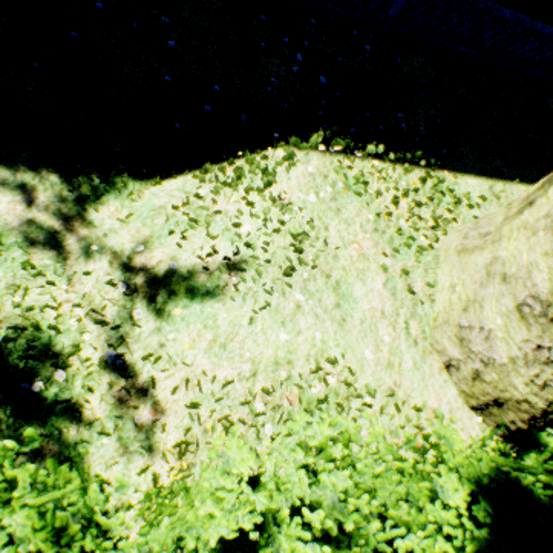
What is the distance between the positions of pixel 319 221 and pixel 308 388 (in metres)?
1.83

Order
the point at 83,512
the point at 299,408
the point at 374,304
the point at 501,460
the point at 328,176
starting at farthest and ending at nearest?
the point at 328,176
the point at 374,304
the point at 299,408
the point at 501,460
the point at 83,512

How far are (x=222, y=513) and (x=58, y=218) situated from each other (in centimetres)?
324

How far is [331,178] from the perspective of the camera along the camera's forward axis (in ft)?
18.1

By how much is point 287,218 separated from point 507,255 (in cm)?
216

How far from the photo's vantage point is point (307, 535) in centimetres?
206

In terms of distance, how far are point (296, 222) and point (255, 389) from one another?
1805 millimetres

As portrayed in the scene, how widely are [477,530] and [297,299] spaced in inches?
93.8

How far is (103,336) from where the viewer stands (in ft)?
13.1

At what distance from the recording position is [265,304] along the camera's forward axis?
14.0ft

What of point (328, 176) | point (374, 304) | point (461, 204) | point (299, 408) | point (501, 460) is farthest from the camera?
point (461, 204)

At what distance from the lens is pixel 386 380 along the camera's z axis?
172 inches

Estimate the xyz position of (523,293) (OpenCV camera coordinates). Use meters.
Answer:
(2.18, 0.15, 4.36)

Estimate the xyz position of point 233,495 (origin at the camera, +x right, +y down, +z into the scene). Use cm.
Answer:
(-19, 96, 214)

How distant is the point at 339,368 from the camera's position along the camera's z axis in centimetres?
423

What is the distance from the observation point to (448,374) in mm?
4711

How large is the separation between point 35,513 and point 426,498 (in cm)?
183

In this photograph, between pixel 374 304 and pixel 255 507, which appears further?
pixel 374 304

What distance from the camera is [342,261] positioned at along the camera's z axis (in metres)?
4.91

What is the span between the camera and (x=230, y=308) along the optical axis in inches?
166

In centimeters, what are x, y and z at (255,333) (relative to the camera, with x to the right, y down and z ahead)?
(-18, 48, 411)

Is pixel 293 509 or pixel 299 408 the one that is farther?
pixel 299 408
